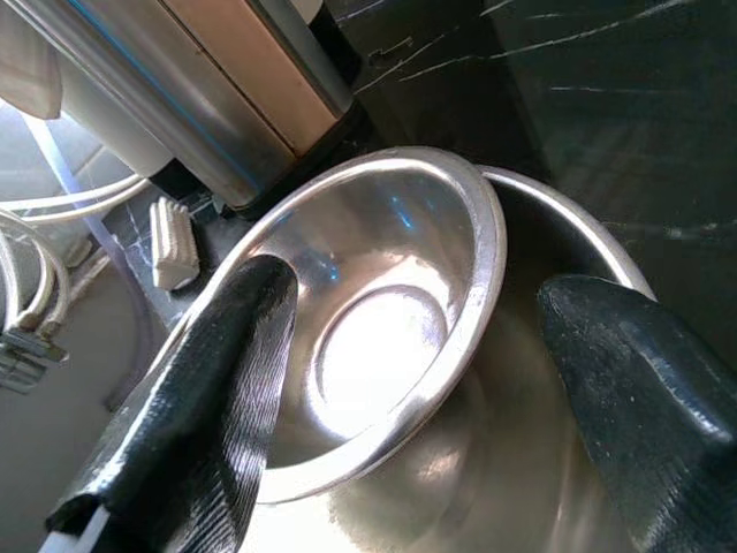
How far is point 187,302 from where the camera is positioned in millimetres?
292

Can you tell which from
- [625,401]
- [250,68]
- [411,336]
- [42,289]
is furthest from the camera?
[42,289]

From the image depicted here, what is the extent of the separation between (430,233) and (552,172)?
0.061 metres

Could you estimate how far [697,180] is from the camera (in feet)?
0.488

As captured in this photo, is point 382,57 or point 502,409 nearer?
point 502,409

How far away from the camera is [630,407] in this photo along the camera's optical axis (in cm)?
6.8

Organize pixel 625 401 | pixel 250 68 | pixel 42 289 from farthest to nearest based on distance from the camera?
pixel 42 289, pixel 250 68, pixel 625 401

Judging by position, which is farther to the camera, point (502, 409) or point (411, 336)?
point (411, 336)

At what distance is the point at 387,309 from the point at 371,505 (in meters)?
0.069

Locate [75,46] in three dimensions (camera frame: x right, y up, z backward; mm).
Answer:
(-143, 110, -224)

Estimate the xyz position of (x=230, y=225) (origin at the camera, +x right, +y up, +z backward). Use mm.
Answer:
(-94, 31, -318)

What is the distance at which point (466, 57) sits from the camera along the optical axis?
10.61 inches

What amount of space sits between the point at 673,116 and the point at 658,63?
0.035 m

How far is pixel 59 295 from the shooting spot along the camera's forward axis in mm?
336

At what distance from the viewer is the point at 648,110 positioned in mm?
176

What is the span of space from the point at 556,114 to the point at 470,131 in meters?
0.042

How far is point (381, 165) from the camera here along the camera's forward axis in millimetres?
166

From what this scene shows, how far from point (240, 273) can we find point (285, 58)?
20.9cm

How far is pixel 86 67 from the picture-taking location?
23.3 centimetres

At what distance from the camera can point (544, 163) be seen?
7.36 inches

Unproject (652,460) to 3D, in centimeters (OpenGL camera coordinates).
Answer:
(4.1, -2.7, -6.4)

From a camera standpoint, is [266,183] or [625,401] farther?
[266,183]

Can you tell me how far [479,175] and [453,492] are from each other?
0.308 ft
